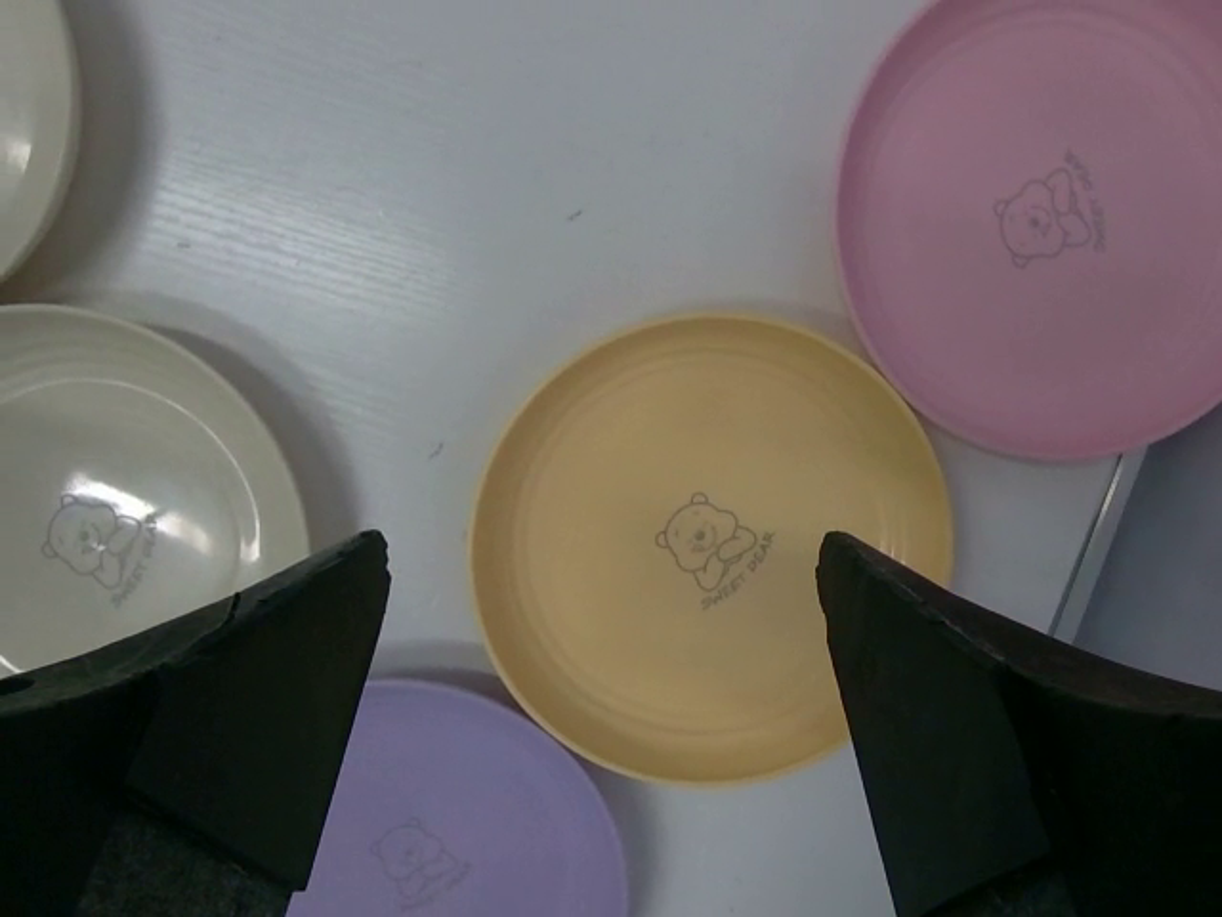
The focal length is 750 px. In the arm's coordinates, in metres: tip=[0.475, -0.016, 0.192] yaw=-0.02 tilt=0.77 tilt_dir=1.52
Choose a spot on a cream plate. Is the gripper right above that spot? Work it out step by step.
Cream plate: at (115, 518)
Going straight down, the gripper lands at: (605, 457)
Offset right in the picture ≈ -0.208 m
Offset up in the picture ≈ -0.026 m
Picture right, in the arm's axes = (cos(yaw), sin(yaw)) = (cos(-0.02), sin(-0.02)) = (1.000, -0.020)
Picture up, in the arm's axes = (-sin(yaw), cos(yaw)) = (0.020, 1.000)
Move = offset right × picture right + offset up × picture up = -0.208 × (1.000, -0.020) + (-0.026) × (0.020, 1.000) = (-0.209, -0.022) m
New position = tip + move = (0.475, -0.016) + (-0.209, -0.022) = (0.266, -0.038) m
Length of the move = √((-0.209)² + (-0.022)²) = 0.210 m
Lined up (within 0.02 m)? 0.210 ≥ 0.02, so no
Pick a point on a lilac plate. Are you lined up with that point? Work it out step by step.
Lilac plate: at (461, 824)
Going straight down, the gripper lands at: (605, 457)
Offset right in the picture ≈ -0.066 m
Offset up in the picture ≈ -0.168 m
Picture right, in the arm's axes = (cos(yaw), sin(yaw)) = (cos(-0.02), sin(-0.02)) = (1.000, -0.020)
Picture up, in the arm's axes = (-sin(yaw), cos(yaw)) = (0.020, 1.000)
Move = offset right × picture right + offset up × picture up = -0.066 × (1.000, -0.020) + (-0.168) × (0.020, 1.000) = (-0.069, -0.167) m
New position = tip + move = (0.475, -0.016) + (-0.069, -0.167) = (0.406, -0.183) m
Length of the move = √((-0.069)² + (-0.167)²) = 0.181 m
Lined up (within 0.02 m)? 0.181 ≥ 0.02, so no
